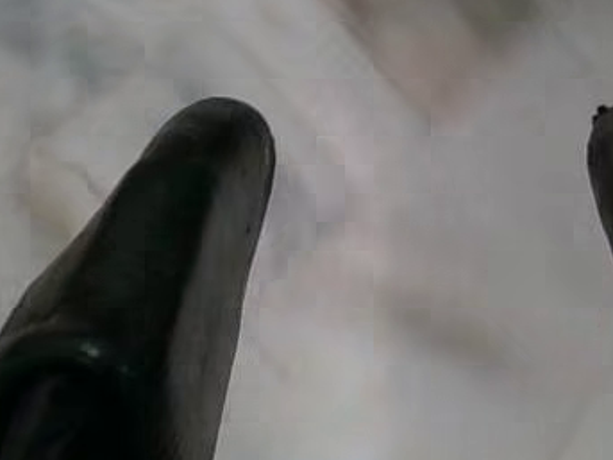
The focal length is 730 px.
- Report the depth value at point 283,231. Measure in millimetres. Reply in plain English.
- That's 773 millimeters.
- Estimate the camera's range to point 256,72. Measure in millimetres. Reply in plain English.
- 820 millimeters from the camera.
- Distance between point 256,72 and point 347,213 please
Measure in millimetres. Reply in plain English.
- Estimated: 194 millimeters.
- What's the depth of point 411,249 in this frame? Measure in millimetres. Reply in plain English.
- Somewhere near 781 millimeters.
